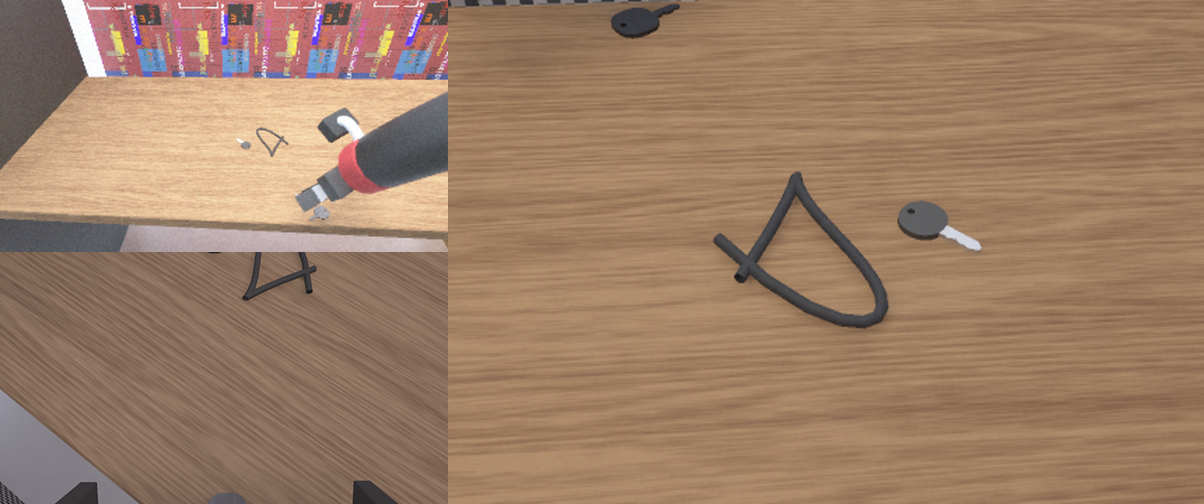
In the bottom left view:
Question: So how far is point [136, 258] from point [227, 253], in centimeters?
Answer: 9 centimeters

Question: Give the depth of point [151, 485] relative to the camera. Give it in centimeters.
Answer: 20 centimeters

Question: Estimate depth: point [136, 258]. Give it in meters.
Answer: 0.27 meters

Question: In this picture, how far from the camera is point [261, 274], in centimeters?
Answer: 28 centimeters

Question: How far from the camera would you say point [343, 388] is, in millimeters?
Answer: 236 millimeters

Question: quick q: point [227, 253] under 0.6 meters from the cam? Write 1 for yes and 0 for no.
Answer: 1

